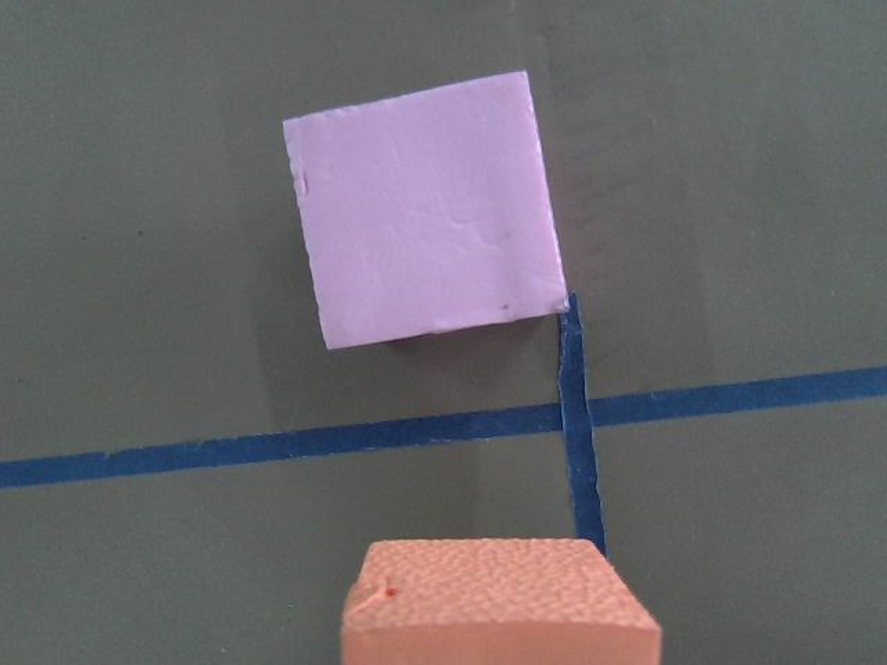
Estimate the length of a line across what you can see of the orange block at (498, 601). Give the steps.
Real size: about 4.6 cm
Endpoints: (345, 601), (639, 601)
Size in the image = 639 - 345 = 294 px
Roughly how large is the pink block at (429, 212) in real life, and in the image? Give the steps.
Real size: about 6.2 cm
Endpoints: (303, 237), (548, 190)
Size in the image = sqrt((548 - 303)^2 + (237 - 190)^2) = 249 px
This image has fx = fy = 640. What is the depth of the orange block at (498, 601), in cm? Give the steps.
Distance = focal length * real size / size in the image = 640 * 4.6 / 294 = 10.0 cm
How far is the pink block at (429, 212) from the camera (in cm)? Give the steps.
Distance = focal length * real size / size in the image = 640 * 6.2 / 249 = 15.9 cm
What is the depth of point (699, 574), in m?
0.216
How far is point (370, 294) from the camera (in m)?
0.161
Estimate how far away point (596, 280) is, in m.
0.215
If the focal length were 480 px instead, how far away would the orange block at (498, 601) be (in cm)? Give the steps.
Distance = focal length * real size / size in the image = 480 * 4.6 / 294 = 7.5 cm
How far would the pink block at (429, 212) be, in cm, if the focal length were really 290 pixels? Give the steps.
Distance = focal length * real size / size in the image = 290 * 6.2 / 249 = 7.2 cm
